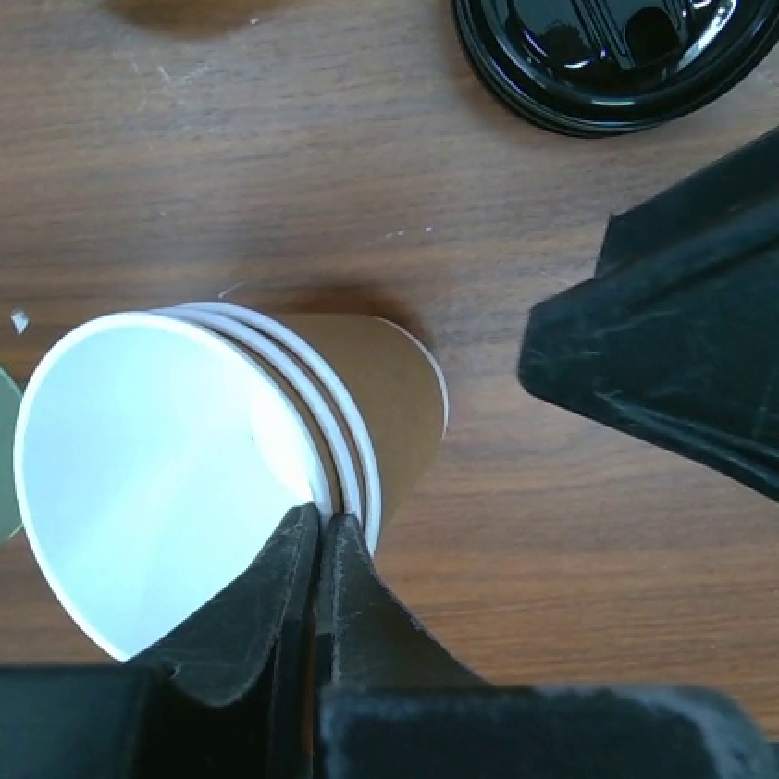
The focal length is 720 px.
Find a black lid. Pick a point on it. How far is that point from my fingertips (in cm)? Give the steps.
Where the fingertips would meet: at (323, 523), depth ~ 14.8 cm
Black lid: at (600, 45), depth ~ 20.2 cm
Forward = object depth - fingertip depth = 20.2 - 14.8 = 5.4 cm
Right of the fingertips ~ 7.5 cm
Down from the fingertips ~ -12.5 cm
Distance = sqrt(forward**2 + right**2 + down**2) = sqrt(5.4**2 + 7.5**2 + (-12.5)**2) = 15.5 cm
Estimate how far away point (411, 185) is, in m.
0.253
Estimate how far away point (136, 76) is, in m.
0.246
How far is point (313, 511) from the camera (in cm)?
13.6
